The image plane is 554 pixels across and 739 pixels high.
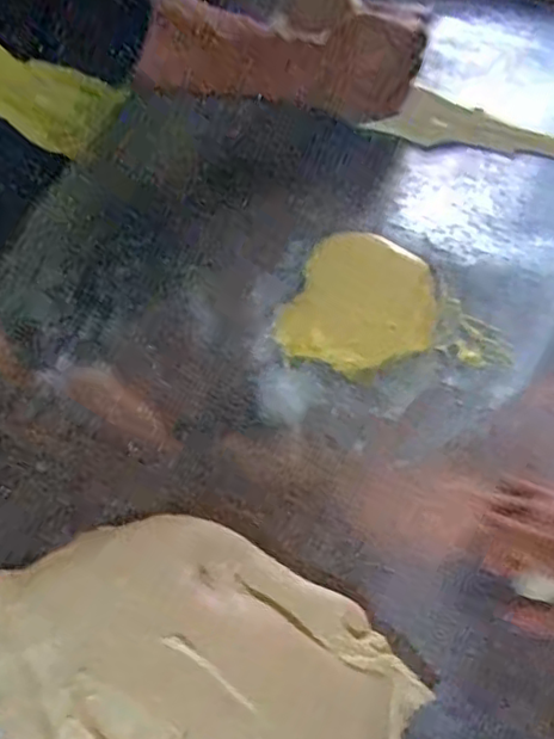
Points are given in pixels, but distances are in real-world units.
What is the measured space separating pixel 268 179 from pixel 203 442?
25.8cm

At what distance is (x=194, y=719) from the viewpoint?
379mm

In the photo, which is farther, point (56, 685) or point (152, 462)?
point (152, 462)

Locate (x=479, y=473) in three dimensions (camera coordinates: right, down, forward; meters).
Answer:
(0.148, 0.077, 0.512)

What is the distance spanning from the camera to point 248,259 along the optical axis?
64.6 cm

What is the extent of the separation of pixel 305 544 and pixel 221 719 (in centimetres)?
13.7

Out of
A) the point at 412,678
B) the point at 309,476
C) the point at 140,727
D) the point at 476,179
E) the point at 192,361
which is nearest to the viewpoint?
the point at 140,727

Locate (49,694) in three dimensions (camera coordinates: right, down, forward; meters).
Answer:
(-0.129, 0.186, 0.407)

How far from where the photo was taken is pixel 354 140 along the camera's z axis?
0.724 meters

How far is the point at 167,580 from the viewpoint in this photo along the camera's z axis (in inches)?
17.43

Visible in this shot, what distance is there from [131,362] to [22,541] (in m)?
0.162

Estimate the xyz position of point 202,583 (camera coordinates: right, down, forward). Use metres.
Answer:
(-0.046, 0.135, 0.445)

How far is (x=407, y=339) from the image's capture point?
23.24 inches

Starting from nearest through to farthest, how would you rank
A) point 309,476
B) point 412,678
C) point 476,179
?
1. point 412,678
2. point 309,476
3. point 476,179

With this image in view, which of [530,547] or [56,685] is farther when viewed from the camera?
[530,547]

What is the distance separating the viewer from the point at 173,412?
56.3 centimetres

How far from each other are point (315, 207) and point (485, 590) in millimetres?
371

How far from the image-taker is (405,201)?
688 mm

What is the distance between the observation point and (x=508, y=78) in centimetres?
82.6

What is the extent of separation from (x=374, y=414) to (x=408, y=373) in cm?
5.0

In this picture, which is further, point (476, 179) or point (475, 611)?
point (476, 179)

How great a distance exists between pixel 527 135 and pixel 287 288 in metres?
0.310

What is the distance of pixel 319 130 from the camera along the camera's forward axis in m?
0.715
